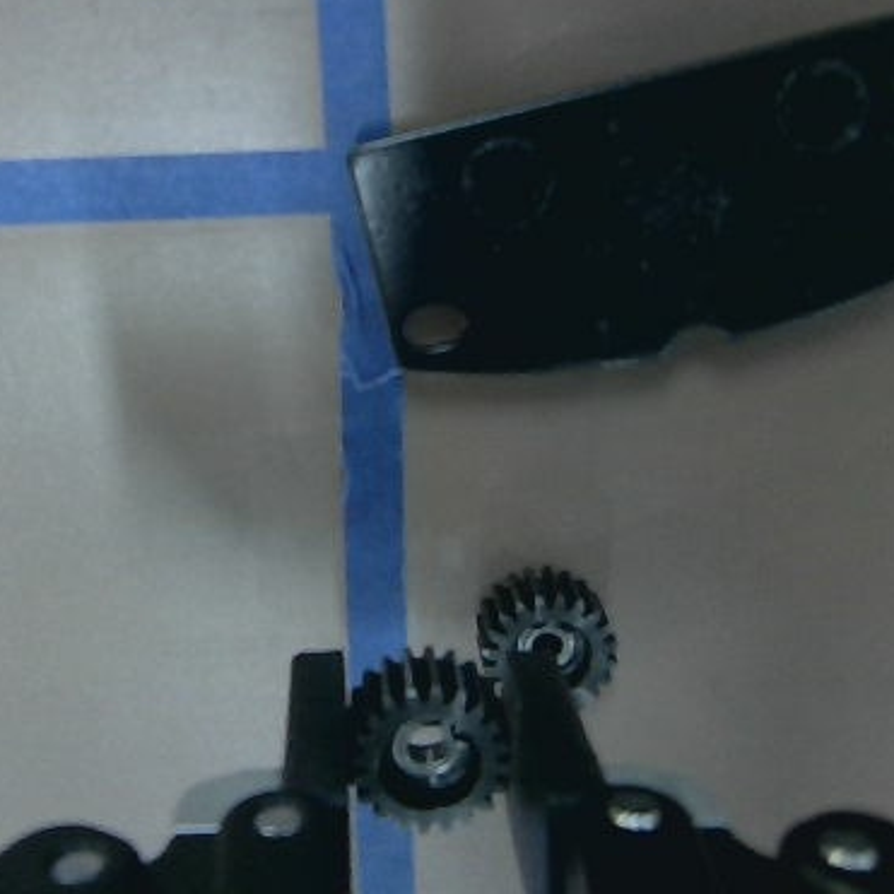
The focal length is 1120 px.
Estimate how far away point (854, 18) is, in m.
0.164
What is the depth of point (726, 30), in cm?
16.5
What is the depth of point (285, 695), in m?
0.192
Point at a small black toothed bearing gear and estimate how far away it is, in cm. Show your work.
Pixel: (430, 724)
Endpoints: (426, 649), (434, 825)
Apparent span = √((434 − 426)² + (825 − 649)²) = 176 px
Real span ≈ 2.3 cm
Depth = focal length × real span / apparent span = 1120 × 2.3 / 176 = 14.6 cm
